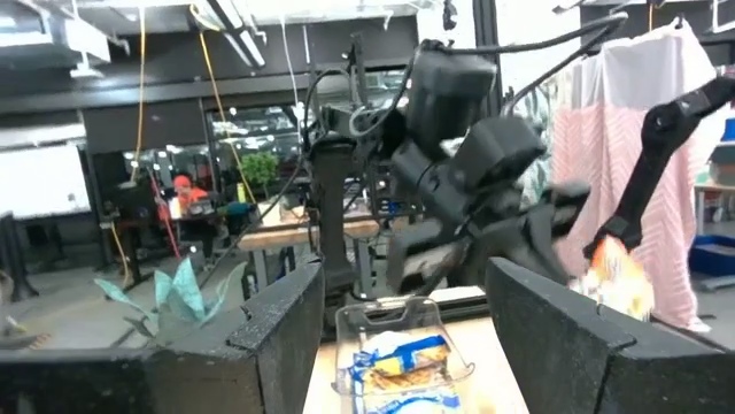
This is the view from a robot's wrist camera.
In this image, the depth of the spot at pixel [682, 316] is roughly 228.8 cm.
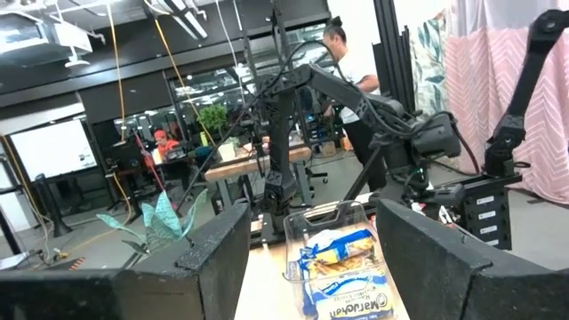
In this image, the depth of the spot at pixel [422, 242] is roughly 7.5 cm.
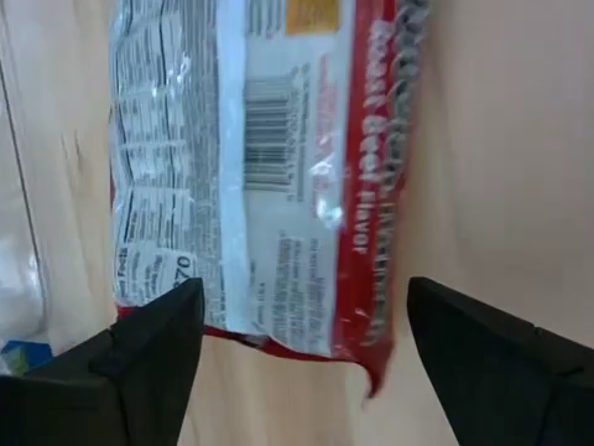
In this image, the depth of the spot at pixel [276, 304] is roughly 11.7 cm.
